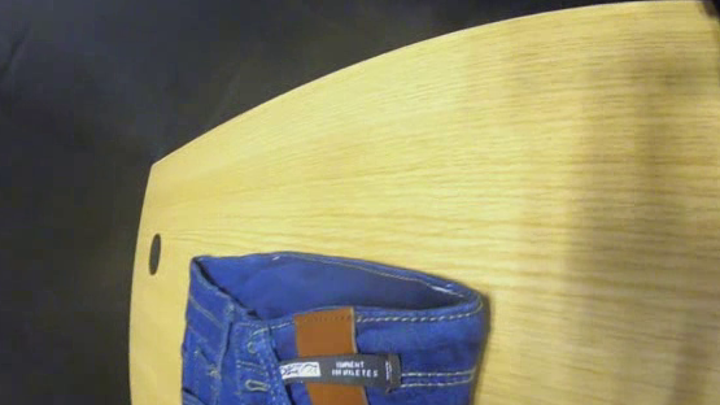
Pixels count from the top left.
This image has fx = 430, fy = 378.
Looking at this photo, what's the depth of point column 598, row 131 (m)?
Around 0.115 m

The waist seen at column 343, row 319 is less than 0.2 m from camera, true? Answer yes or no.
Yes

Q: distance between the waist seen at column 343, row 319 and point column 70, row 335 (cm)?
Around 56.9 cm

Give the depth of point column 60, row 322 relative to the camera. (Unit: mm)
Around 464 mm

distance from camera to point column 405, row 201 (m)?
Around 0.168 m

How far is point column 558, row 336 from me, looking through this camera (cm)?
Around 10.7 cm

